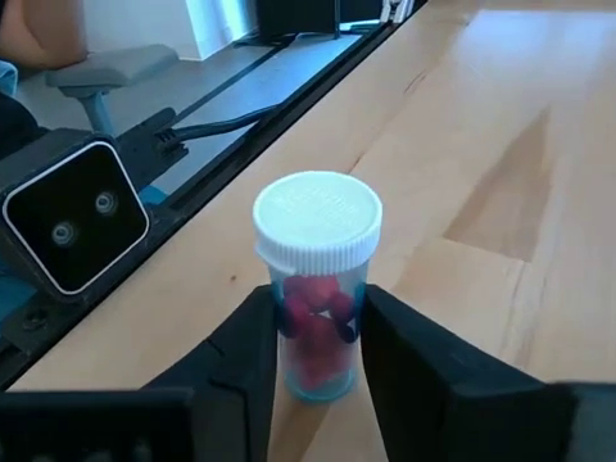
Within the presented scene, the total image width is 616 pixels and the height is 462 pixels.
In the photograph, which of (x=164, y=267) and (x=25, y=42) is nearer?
(x=164, y=267)

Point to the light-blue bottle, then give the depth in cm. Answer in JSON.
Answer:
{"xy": [315, 295], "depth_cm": 8.6}

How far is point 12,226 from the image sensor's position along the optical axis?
0.384ft

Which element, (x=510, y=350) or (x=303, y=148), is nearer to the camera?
(x=510, y=350)

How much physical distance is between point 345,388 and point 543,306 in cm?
6.9

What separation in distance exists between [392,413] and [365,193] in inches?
1.73

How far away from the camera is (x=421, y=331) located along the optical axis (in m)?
0.079

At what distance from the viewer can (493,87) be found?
0.821 ft

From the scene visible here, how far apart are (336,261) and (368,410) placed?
57 mm

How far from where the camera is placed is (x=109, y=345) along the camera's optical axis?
0.136m

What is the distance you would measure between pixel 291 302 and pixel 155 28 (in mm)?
3037

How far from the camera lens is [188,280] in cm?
15.6

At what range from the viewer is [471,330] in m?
0.131

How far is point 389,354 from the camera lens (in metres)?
0.081

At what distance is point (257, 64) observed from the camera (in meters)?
2.448

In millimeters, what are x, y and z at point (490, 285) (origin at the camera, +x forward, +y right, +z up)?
(143, 61, -18)

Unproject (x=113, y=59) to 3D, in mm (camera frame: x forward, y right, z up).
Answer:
(546, -264, 232)
